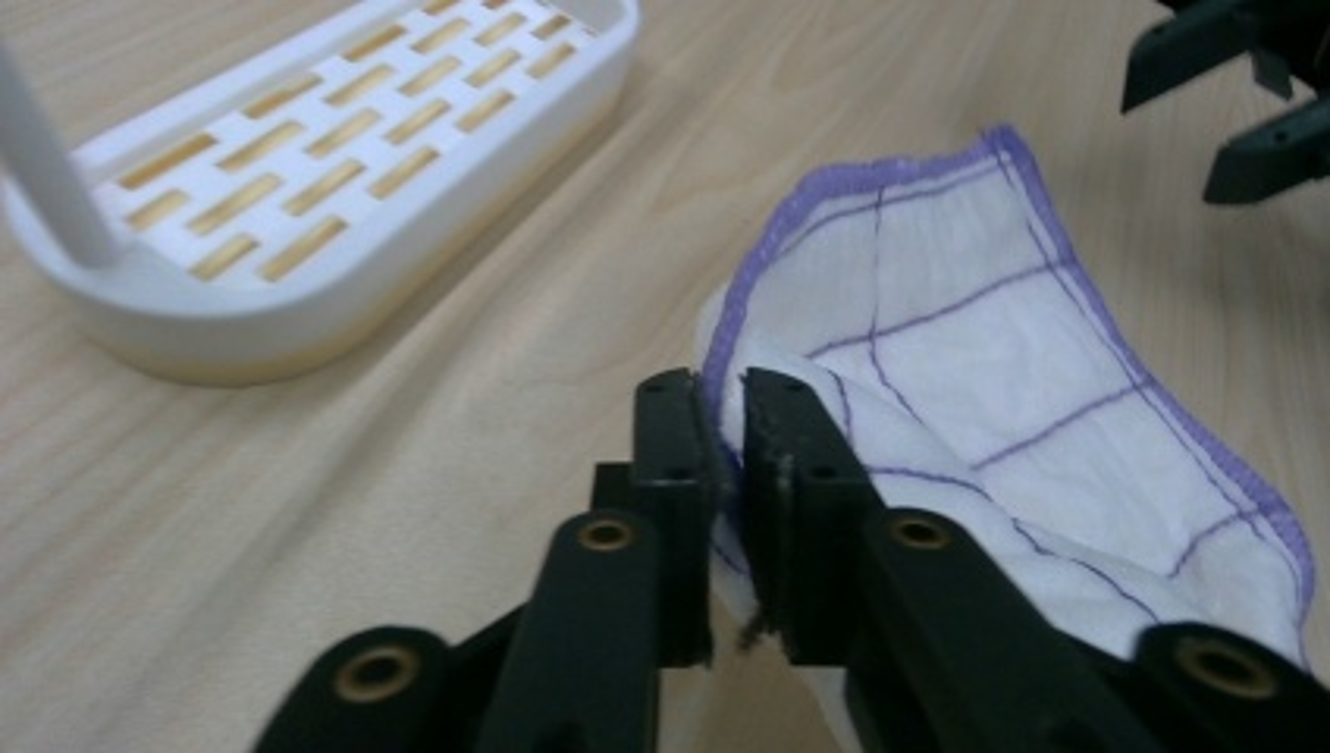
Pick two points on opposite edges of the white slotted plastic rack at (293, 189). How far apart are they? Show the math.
Actual size ≈ 14.0 cm
Edge pixels: (61, 284), (619, 84)
Apparent size = √((619 - 61)² + (284 - 84)²) = 593 px
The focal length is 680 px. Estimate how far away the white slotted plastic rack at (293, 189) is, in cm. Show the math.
Distance = focal length · actual size / apparent size = 680 · 14.0 / 593 = 16.1 cm
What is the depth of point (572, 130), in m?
0.19
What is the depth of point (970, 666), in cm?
5.2
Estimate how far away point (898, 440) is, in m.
0.16
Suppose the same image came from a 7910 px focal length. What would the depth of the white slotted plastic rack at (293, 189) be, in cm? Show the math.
Distance = focal length · actual size / apparent size = 7910 · 14.0 / 593 = 186.7 cm
